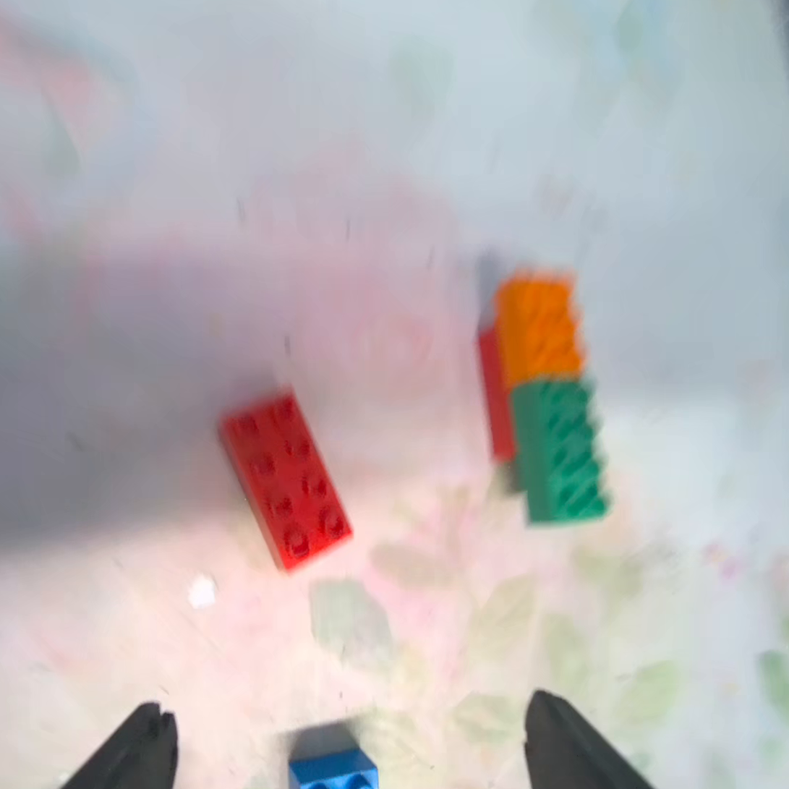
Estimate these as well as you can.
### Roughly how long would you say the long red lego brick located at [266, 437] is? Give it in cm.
5.8 centimeters.

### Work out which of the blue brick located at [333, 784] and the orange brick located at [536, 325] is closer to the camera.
The blue brick.

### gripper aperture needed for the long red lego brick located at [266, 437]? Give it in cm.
3.1 centimeters.

